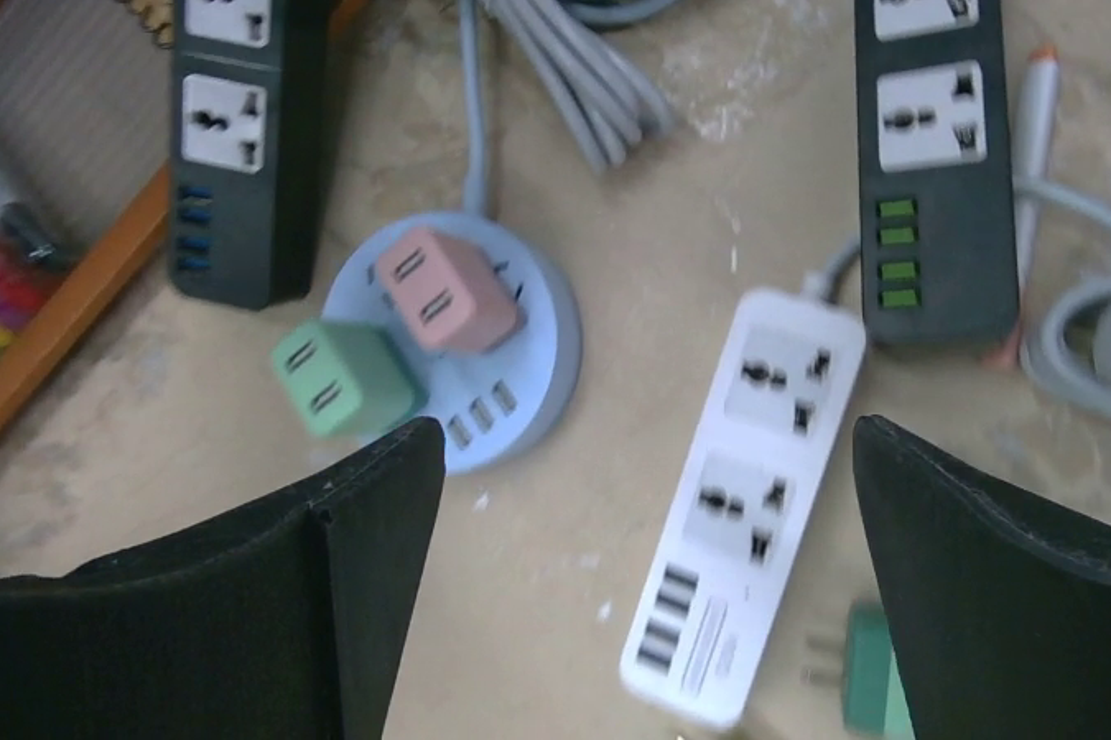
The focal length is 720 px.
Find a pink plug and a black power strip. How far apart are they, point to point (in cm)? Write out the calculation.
Pink plug: pixel (435, 272), depth ≈ 24.2 cm
Black power strip: pixel (930, 45), depth ≈ 24.6 cm
Difference across the image ≈ 18.8 cm
Depth difference = 24.6 - 24.2 = 0.4 cm
Straight-line distance = √(difference across the image² + depth difference²) = √(18.8² + 0.4²) = 18.8 cm
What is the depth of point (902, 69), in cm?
24.9
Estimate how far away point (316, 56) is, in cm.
30.3
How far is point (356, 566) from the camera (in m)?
0.105
